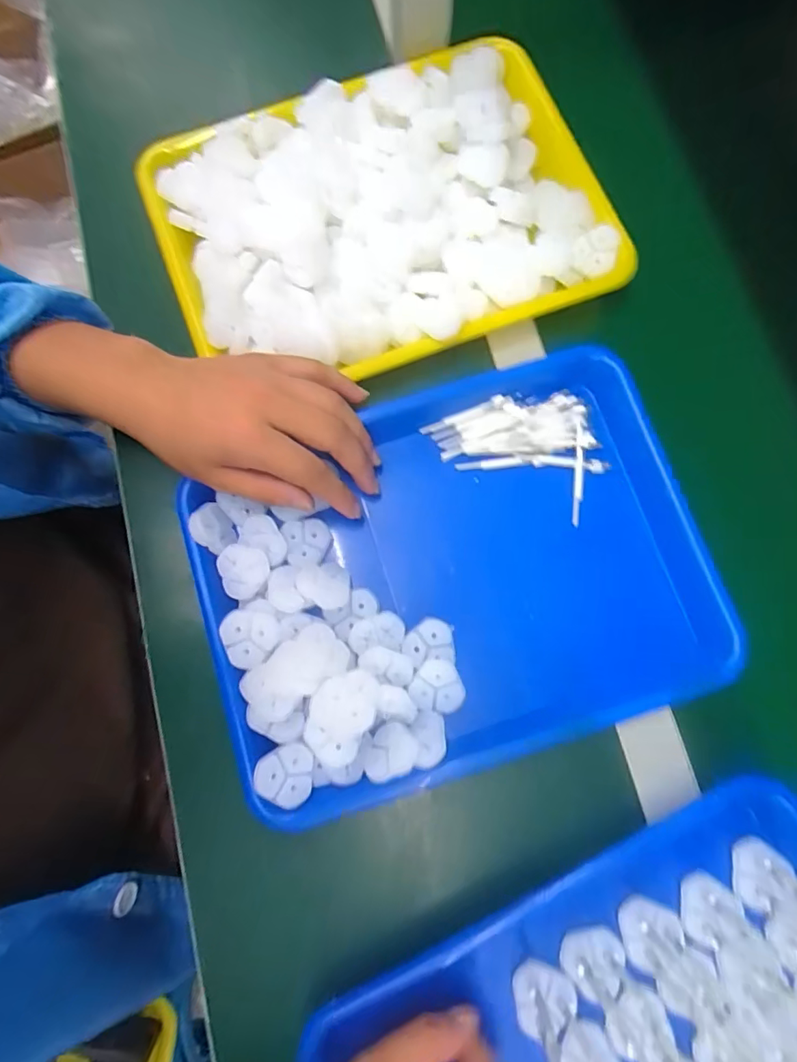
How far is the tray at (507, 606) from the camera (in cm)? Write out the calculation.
Edges: (211, 658), (686, 498)
Actual size ≈ 34.4 cm
Size in the image = √((686 - 211)² + (658 - 498)²) = 501 px
Focal length ≈ 510 px
Distance = focal length × actual size / size in the image = 510 × 34.4 / 501 = 35.0 cm
